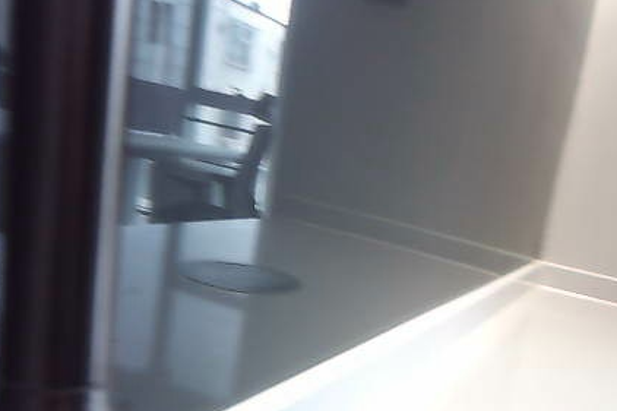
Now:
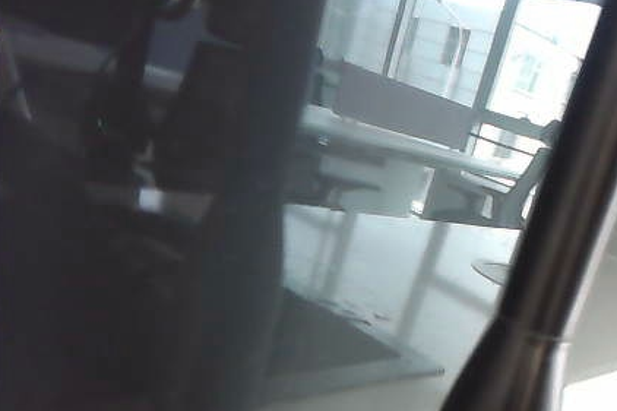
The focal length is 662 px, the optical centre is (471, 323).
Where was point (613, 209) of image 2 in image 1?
[110, 232]
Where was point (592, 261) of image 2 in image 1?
[104, 294]
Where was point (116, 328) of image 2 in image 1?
out of view
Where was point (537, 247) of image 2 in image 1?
[25, 291]
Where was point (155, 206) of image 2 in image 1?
out of view
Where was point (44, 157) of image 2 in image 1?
out of view
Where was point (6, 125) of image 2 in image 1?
out of view
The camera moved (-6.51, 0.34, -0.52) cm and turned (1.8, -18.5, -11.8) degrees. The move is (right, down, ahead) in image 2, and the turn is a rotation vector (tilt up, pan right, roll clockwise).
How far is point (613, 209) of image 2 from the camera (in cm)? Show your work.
Same point in image 1: (110, 232)
Lens distortion: small
With the camera's turn undone = (110, 232) rotated by (-1.8, 18.5, 11.8) degrees = (373, 218)
Disparity in x = 373 - 613 = -240 px
Pixels from centre = 373 - 471 = -98 px
Depth = (focal length × move right - pixels from centre × move ahead) / disparity = (662 × (-6.51) - (-98) × (-0.52)) / (-240) = (-4309.62 - 50.96) / (-240) = -4360.58 / (-240) = 18.2 cm
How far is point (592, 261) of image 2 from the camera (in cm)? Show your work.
Same point in image 1: (104, 294)
Lens distortion: small
With the camera's turn undone = (104, 294) rotated by (-1.8, 18.5, 11.8) degrees = (357, 271)
Disparity in x = 357 - 592 = -235 px
Pixels from centre = 357 - 471 = -114 px
Depth = (focal length × move right - pixels from centre × move ahead) / disparity = (662 × (-6.51) - (-114) × (-0.52)) / (-235) = (-4309.62 - 59.28) / (-235) = -4368.9 / (-235) = 18.6 cm
